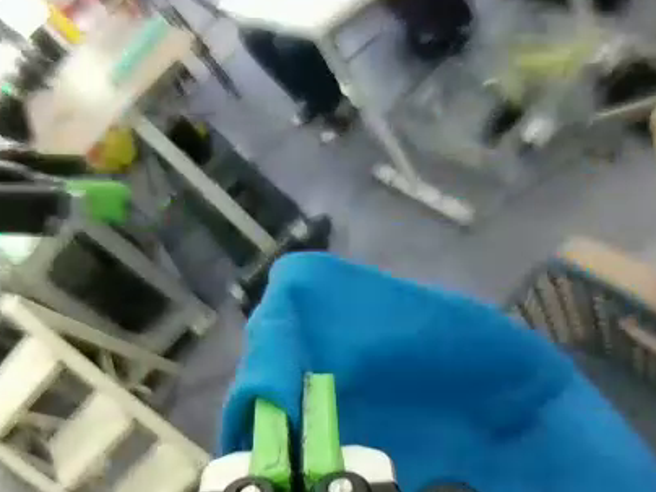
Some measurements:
Of the two, the spot at <504, 211> and the spot at <427, 5>, which is closest to the camera? Answer in JSON.
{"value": "spot at <504, 211>"}
Is the spot at <98, 257> further back in the scene than the spot at <616, 39>? Answer in JSON.
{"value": true}
Verify: the spot at <213, 239> has smaller depth from the camera than the spot at <75, 93>. Answer in JSON.
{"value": false}
Calculate the distance from the spot at <616, 39> to the spot at <75, 93>. Give it in metres. Roughly is fine. Answer in JSON.
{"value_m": 2.0}
